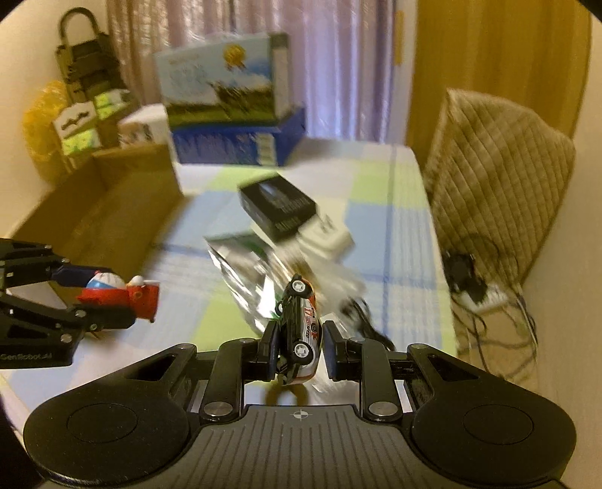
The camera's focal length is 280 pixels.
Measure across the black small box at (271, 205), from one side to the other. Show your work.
Physical span ≈ 8.6 cm
Opposite edges: (255, 221), (293, 185)
Apparent span = √((293 - 255)² + (221 - 185)²) = 52 px
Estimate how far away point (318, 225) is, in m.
0.400
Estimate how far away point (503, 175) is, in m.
0.553
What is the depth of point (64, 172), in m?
1.179
